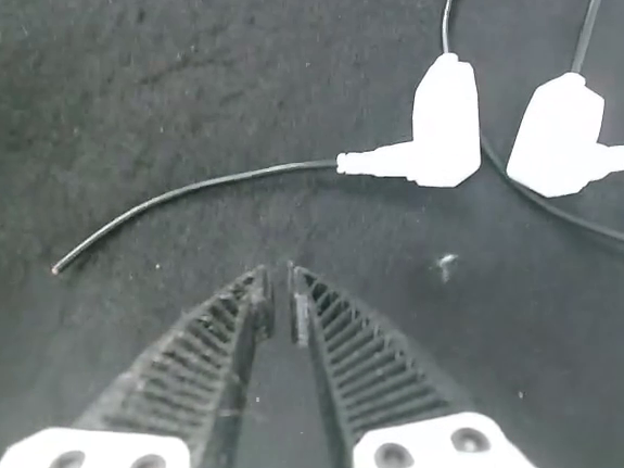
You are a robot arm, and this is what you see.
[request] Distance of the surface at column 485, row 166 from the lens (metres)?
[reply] Looks like 0.236 m.
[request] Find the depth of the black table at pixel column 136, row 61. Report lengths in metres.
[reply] The black table at pixel column 136, row 61 sits about 0.216 m away.
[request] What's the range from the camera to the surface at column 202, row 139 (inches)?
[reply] It's roughly 8.6 in from the lens.
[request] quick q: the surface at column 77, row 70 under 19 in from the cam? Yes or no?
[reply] yes
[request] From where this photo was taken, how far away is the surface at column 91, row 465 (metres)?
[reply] Looks like 0.072 m.
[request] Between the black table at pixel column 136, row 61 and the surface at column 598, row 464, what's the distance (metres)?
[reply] Roughly 0.278 m in a straight line.
